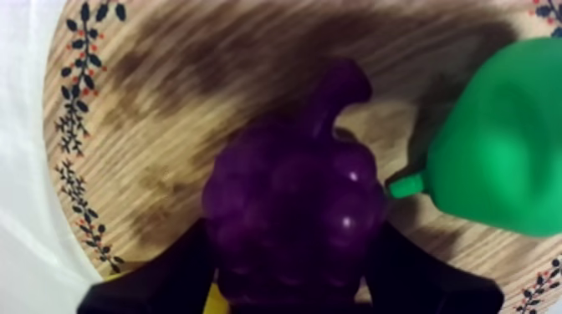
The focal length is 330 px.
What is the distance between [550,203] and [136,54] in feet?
0.527

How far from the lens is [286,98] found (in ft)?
0.423

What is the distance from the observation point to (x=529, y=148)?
0.219 feet

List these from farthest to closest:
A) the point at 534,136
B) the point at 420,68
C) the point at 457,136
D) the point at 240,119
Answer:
the point at 240,119 → the point at 420,68 → the point at 457,136 → the point at 534,136

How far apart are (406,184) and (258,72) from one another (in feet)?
0.247

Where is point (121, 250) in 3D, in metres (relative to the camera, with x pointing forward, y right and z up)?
(0.178, -0.099, -0.056)

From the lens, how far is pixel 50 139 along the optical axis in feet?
0.487

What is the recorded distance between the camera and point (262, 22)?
0.117 m

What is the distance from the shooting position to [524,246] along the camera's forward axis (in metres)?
0.133

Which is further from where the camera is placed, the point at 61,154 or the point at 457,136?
the point at 61,154

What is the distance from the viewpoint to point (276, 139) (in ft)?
0.332

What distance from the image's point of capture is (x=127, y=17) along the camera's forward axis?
118mm

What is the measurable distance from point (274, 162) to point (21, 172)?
8.09 inches

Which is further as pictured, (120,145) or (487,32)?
(120,145)

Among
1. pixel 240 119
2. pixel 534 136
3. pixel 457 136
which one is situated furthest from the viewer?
pixel 240 119

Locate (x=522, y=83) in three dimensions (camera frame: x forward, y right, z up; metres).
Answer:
(0.067, 0.065, 0.020)

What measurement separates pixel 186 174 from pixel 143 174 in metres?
0.025

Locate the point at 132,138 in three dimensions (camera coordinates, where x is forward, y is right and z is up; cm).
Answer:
(14.6, -7.2, 1.0)

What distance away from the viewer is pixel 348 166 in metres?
0.099

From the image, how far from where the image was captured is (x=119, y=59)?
12.7 cm

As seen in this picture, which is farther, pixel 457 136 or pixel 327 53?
pixel 327 53

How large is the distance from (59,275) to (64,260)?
1.22 inches

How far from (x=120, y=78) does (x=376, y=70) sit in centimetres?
11.2
